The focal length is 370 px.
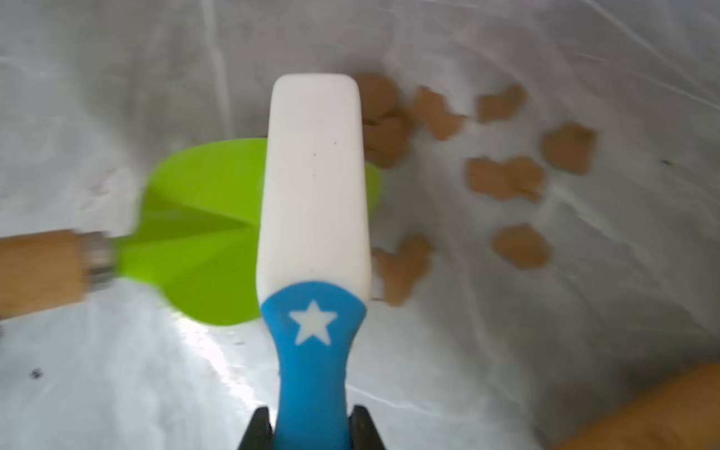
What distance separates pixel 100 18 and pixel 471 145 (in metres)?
0.240

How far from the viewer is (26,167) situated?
0.685 feet

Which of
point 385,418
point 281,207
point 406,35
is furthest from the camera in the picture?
point 406,35

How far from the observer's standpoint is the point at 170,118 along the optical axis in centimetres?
20.7

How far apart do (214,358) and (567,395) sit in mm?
167

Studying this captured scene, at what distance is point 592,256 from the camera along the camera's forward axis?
0.188m

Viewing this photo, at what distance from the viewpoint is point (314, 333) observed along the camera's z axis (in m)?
0.093

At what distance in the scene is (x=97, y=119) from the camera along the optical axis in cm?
20.9

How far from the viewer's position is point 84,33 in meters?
0.217

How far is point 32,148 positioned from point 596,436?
32.5 cm

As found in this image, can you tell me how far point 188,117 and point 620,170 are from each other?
222mm

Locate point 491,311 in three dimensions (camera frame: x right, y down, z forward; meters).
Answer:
(0.059, 0.038, 0.187)

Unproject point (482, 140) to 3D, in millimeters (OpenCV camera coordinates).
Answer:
(58, -39, 196)

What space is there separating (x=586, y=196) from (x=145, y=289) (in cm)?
22.9

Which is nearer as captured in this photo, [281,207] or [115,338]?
[281,207]

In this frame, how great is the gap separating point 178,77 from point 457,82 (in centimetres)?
15.9

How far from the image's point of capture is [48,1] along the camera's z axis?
22.1 cm

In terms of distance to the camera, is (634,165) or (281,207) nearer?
(281,207)

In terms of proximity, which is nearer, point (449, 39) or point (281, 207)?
point (281, 207)

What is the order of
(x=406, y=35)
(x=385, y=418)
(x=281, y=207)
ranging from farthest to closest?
1. (x=406, y=35)
2. (x=385, y=418)
3. (x=281, y=207)

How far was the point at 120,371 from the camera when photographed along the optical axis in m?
0.192

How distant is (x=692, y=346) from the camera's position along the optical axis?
0.183 meters

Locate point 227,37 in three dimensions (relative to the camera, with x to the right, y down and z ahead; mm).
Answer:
(-80, -104, 210)
